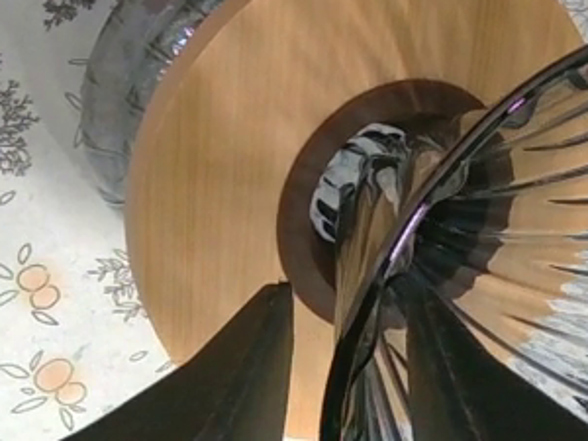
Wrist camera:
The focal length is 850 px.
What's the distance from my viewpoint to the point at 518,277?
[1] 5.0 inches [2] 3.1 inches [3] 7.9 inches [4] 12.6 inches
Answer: 3
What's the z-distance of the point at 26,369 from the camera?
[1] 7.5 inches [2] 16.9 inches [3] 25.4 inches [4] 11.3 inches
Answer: 4
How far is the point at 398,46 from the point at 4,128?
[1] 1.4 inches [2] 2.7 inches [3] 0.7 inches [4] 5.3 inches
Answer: 4
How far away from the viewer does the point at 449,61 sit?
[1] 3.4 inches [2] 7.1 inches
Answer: 2
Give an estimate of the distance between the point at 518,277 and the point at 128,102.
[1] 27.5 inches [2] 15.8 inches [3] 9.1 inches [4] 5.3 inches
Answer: 4
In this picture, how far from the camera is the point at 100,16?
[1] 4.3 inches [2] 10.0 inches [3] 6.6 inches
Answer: 2
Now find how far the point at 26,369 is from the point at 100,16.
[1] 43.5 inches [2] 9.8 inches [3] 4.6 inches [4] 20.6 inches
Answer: 3
